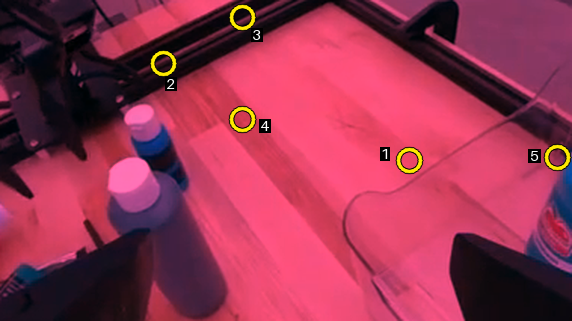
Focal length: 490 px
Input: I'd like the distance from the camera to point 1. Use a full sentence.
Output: The camera depth at point 1 is 478 mm.
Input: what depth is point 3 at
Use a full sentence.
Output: Point 3 has a depth from the camera of 665 mm.
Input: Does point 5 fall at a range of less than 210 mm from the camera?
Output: Nope
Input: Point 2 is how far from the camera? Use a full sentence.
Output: In this image, the depth of point 2 is roughly 608 mm.
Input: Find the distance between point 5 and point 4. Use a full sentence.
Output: Point 5 and point 4 sit about 311 mm from each other.
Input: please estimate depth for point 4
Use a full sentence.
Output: Point 4 has a depth from the camera of 545 mm.
